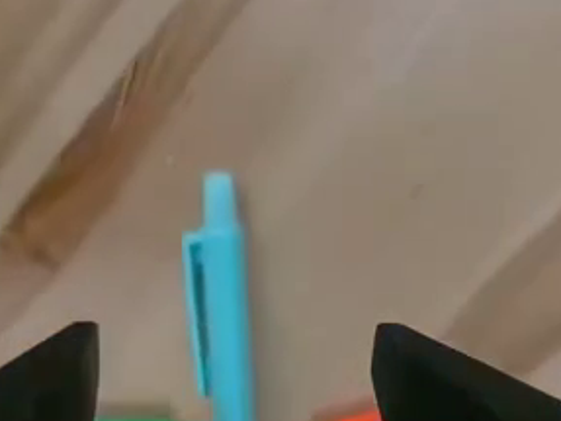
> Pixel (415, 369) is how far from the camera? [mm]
93 millimeters
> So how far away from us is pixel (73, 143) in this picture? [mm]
138 millimeters
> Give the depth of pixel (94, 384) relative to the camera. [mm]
96 millimeters
